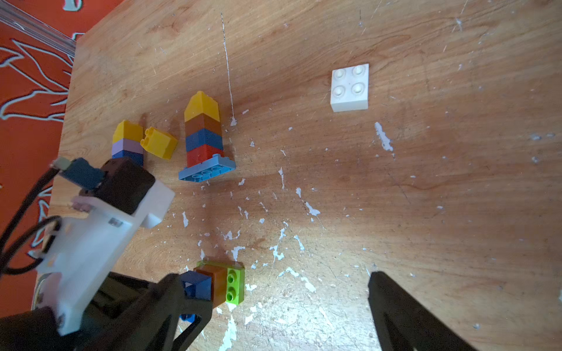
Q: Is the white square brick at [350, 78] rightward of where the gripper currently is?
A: Yes
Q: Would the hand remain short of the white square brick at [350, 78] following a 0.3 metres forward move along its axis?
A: No
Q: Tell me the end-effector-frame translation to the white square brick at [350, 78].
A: Right: 0.067 metres, then up: 0.078 metres, then forward: 0.134 metres
